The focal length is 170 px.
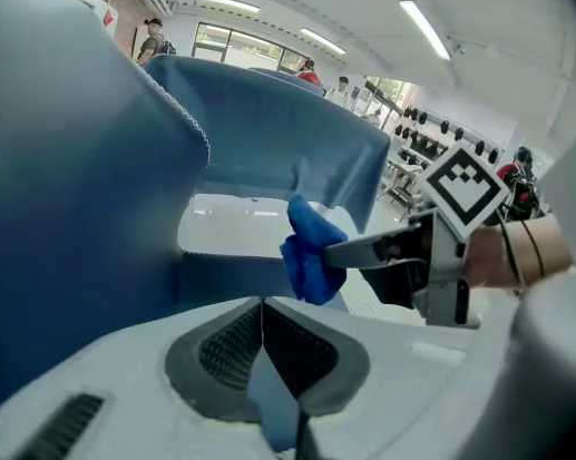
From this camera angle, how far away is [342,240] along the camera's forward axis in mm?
206

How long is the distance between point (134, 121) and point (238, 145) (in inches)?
9.09

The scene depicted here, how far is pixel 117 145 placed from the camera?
0.086 metres

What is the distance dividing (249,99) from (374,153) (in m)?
0.393

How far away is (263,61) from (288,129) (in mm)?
5740

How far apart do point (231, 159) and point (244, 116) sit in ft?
0.327

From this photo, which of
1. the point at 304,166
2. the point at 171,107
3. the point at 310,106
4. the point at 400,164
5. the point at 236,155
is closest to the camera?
the point at 171,107

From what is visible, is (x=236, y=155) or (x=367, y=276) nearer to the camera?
(x=367, y=276)

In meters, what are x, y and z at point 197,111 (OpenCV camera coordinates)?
(-0.152, -0.207, 0.225)

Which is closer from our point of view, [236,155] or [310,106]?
[310,106]

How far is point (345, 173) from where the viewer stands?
1.612 ft

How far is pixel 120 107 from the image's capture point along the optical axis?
79 mm

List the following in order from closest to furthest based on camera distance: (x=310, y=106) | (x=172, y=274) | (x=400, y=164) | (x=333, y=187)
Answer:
(x=172, y=274) < (x=310, y=106) < (x=333, y=187) < (x=400, y=164)

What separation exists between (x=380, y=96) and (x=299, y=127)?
8.715 metres

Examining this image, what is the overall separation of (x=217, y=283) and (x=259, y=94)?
14.44 inches

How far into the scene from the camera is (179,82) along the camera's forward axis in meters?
0.174

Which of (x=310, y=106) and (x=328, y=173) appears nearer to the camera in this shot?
(x=310, y=106)

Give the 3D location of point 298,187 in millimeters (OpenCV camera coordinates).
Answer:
(31, -123, 481)

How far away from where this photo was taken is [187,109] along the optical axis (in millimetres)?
213

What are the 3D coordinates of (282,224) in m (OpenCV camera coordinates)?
(-0.041, -0.042, 1.265)

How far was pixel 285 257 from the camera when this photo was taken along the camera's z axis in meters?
0.220

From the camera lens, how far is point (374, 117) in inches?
215.76

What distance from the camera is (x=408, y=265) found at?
16.0cm
